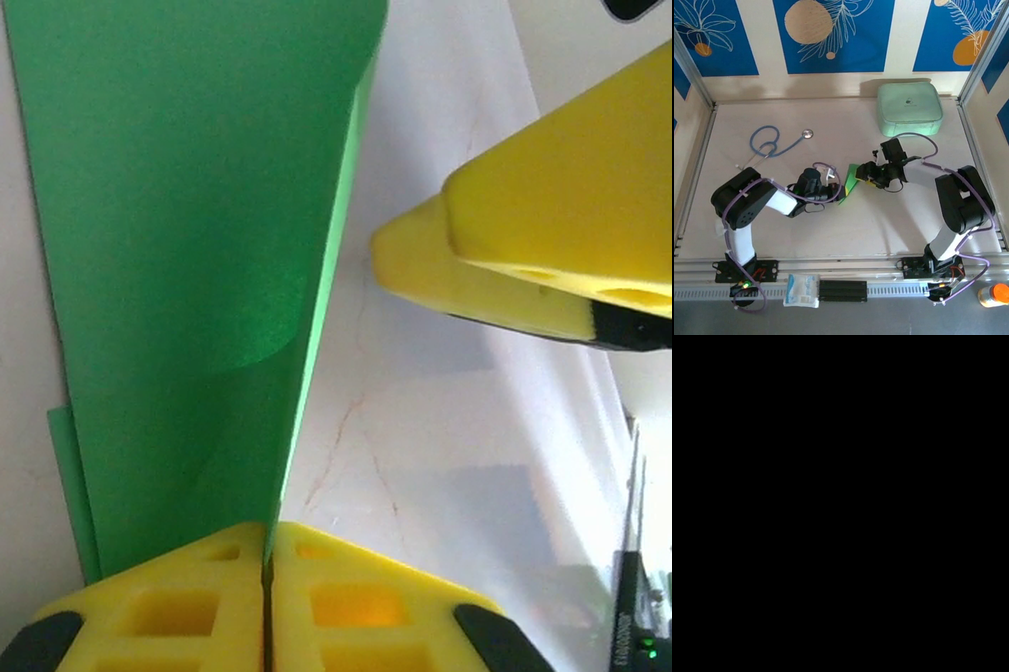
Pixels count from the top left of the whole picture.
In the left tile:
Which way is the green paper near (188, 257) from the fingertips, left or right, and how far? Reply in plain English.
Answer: The TCP must translate sideways to align with the green paper near (188, 257), by 1.7 cm left.
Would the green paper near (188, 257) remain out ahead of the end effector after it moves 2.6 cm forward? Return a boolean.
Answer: True
